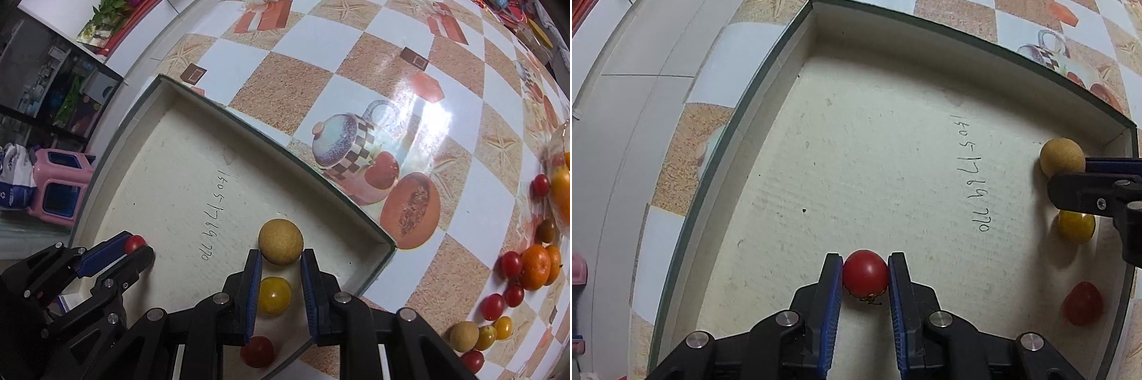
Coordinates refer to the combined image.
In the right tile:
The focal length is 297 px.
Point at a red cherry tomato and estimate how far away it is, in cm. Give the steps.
Position in the image: (866, 272)
Edge pixels: (865, 249), (865, 301)
Apparent span = 301 - 249 = 52 px
Real span ≈ 2.2 cm
Depth = focal length · real span / apparent span = 297 · 2.2 / 52 = 12.6 cm
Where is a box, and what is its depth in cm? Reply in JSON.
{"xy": [768, 88], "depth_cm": 13.5}
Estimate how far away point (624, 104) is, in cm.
79.8
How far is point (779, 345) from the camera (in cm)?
6.8
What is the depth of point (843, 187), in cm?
14.2
